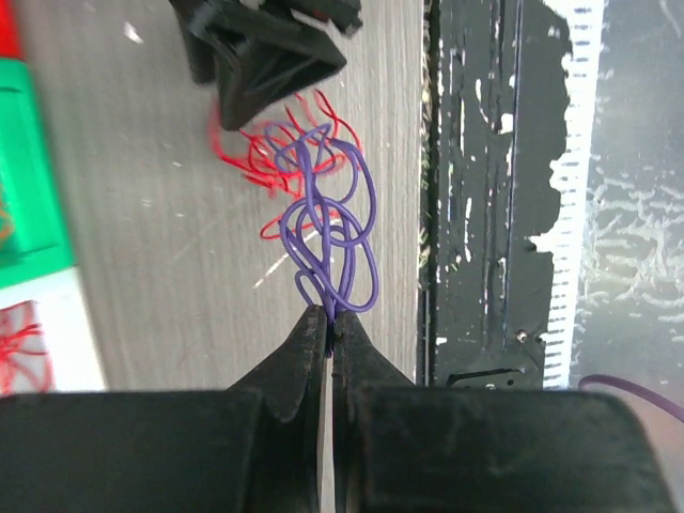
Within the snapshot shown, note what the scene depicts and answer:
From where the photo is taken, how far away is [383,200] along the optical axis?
0.346 m

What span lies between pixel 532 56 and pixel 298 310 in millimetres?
255

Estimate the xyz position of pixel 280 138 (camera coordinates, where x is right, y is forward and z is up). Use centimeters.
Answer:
(-4.3, 32.0, 8.2)

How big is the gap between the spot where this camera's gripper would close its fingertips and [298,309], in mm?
208

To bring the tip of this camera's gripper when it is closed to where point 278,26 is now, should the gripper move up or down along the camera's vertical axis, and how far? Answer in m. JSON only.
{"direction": "up", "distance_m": 0.113}

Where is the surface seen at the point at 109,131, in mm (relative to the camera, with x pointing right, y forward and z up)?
(-151, 297, 81)

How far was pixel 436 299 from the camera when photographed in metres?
0.375

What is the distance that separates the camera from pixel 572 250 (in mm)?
385

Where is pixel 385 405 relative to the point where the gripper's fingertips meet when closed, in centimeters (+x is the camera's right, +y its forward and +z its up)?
(0.8, -11.5, 0.8)

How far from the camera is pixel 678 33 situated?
1.165 ft

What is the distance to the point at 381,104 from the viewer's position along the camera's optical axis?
1.075 ft

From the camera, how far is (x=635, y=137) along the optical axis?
0.371m

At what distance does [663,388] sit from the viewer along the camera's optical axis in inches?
17.46

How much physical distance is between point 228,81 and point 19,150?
13.2cm

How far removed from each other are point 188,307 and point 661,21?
1.357 ft

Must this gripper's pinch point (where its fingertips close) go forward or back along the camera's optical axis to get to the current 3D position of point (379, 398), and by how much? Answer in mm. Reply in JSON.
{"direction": "back", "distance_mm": 114}

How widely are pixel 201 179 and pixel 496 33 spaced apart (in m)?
0.233

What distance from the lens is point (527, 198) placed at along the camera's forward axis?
0.365 metres

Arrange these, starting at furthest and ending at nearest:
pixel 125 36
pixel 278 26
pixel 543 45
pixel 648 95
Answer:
pixel 648 95, pixel 543 45, pixel 125 36, pixel 278 26

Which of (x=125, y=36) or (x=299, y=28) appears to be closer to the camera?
(x=299, y=28)

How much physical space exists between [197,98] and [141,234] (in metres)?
0.100

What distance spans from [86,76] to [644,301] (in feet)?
1.559

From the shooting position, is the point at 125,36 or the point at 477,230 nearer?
the point at 125,36

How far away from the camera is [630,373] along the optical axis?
43.0 cm

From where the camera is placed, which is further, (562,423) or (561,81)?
(561,81)

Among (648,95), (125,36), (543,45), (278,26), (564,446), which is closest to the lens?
(564,446)

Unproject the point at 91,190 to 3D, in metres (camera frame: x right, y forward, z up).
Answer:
(-0.167, 0.303, 0.044)
